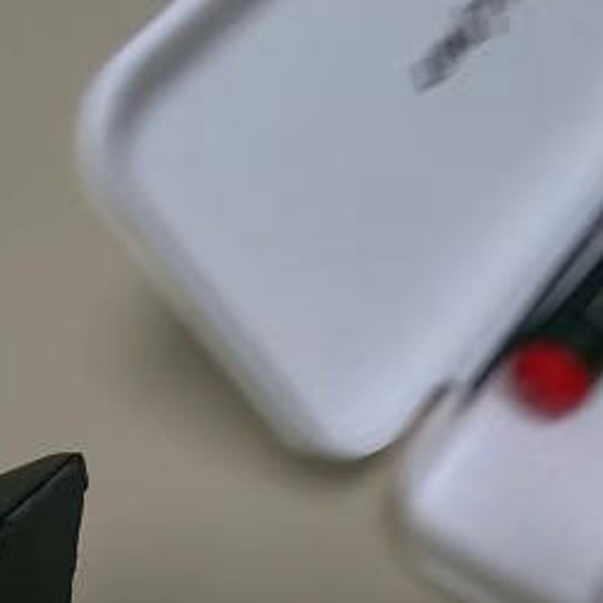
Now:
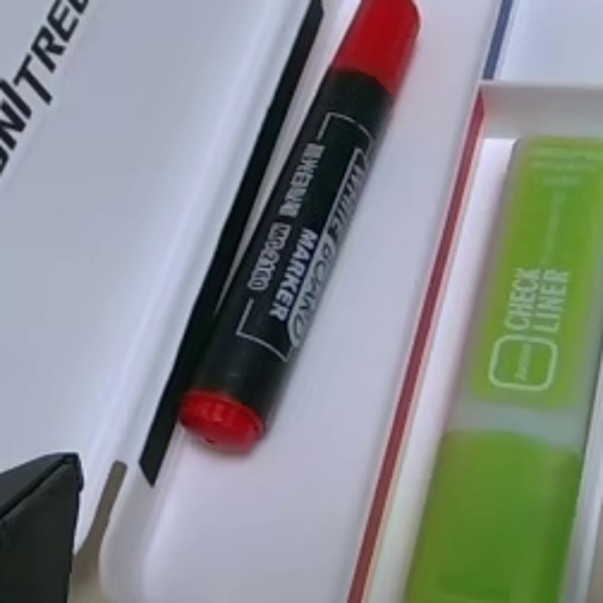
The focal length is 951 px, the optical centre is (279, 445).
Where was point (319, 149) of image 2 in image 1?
out of view
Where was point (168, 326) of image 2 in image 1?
[522, 277]
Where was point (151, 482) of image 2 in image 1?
[461, 409]
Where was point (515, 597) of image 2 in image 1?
out of view
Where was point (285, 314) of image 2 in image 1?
out of view
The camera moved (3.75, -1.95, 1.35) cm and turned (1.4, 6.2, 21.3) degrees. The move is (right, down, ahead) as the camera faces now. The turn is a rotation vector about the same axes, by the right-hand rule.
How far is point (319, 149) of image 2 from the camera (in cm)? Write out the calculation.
Same point in image 1: out of view, so can't triangulate
Estimated depth: about 20.8 cm
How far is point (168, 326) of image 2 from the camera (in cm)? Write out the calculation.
Same point in image 1: (522, 277)
Lens distortion: small
Corrected for the turn = (522, 277) rotated by (-1.4, -6.2, -21.3) degrees = (345, 247)
Parallax in x = 345 - 168 = 177 px
Pixels from centre = 345 - 279 = 66 px
Depth = (focal length * move right - pixels from centre * move ahead) / parallax = (951 * 3.75 - 66 * 1.35) / 177 = (3566.25 - 89.1) / 177 = 3477.15 / 177 = 19.6 cm
